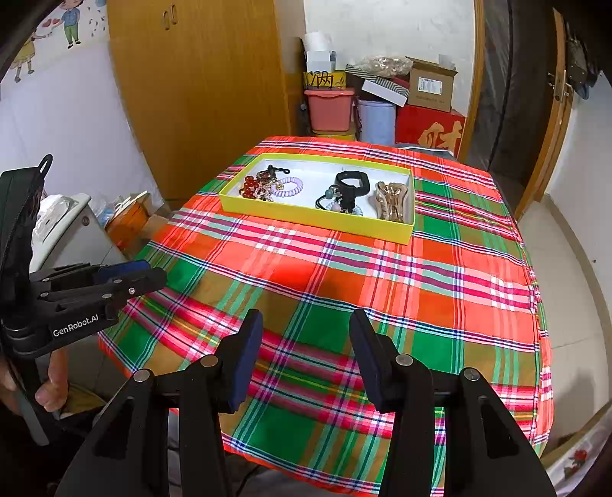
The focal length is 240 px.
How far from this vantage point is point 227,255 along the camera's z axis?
0.964 ft

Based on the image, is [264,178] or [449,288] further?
[264,178]

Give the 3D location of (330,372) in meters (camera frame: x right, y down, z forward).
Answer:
(0.023, 0.102, 0.190)

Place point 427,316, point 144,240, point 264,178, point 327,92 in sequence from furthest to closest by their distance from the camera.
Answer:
point 327,92 → point 144,240 → point 264,178 → point 427,316

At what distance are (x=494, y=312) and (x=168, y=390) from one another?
30.5cm

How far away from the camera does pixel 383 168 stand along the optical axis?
36.5 cm

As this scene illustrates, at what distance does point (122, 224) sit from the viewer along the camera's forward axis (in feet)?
2.326

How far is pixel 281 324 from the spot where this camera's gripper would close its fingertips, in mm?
104

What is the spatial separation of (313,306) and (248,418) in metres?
0.129

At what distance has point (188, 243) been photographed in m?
0.315

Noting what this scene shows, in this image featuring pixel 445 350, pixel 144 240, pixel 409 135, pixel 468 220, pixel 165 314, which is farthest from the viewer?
pixel 409 135

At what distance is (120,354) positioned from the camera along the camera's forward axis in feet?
0.657

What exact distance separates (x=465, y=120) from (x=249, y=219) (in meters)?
1.295

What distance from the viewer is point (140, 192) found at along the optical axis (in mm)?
1011

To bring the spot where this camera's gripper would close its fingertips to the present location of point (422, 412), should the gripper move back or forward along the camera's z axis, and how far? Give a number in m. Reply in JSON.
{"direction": "back", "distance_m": 0.078}

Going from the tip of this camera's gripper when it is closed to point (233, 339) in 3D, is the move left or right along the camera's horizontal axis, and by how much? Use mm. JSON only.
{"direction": "left", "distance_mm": 31}

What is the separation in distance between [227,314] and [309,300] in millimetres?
89

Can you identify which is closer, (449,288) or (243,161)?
(449,288)

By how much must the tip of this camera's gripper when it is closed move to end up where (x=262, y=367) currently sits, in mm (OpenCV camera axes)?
(-40, 65, 68)

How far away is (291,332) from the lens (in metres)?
0.219

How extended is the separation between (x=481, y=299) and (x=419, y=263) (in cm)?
9.3

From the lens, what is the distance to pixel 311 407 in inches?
6.65

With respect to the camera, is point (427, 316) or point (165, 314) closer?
point (427, 316)

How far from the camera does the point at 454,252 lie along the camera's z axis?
26.6 cm

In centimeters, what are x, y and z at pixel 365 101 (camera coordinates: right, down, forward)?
(28.3, -72.8, 90.2)

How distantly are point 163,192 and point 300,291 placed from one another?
4.176 ft

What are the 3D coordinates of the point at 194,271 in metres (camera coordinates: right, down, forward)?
(-0.142, 0.019, 0.280)
